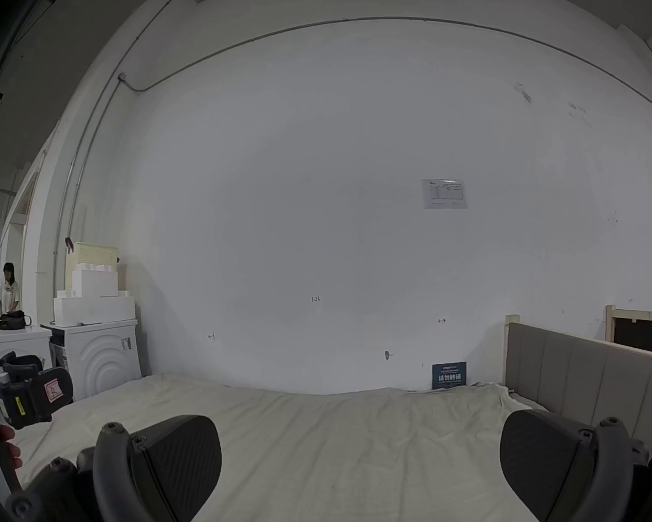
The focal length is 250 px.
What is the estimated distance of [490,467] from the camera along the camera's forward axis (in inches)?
15.20

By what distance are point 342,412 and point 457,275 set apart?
2.703 ft

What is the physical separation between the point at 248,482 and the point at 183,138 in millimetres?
2083

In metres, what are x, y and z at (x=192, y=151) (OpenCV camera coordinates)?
(-0.971, -0.792, 1.570)

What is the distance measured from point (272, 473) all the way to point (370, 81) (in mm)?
1951

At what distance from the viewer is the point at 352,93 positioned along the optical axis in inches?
53.74

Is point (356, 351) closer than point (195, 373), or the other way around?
point (356, 351)

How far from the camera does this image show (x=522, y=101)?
1115 mm

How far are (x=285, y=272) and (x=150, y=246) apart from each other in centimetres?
109.4

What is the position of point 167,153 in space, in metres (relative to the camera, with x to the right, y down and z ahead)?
(-1.249, -0.846, 1.638)

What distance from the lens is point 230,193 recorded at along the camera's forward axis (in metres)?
1.43

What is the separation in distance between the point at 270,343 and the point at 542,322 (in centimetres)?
146.7

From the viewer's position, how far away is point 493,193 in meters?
1.11

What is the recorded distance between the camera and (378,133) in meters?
1.29

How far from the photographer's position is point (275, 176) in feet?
4.54

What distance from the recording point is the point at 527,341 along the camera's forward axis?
2.409ft

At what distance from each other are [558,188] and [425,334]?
1189 millimetres

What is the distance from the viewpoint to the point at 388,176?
1.24 meters

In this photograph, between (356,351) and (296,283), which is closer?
(356,351)

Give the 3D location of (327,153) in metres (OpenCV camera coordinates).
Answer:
(-0.003, -0.600, 1.335)
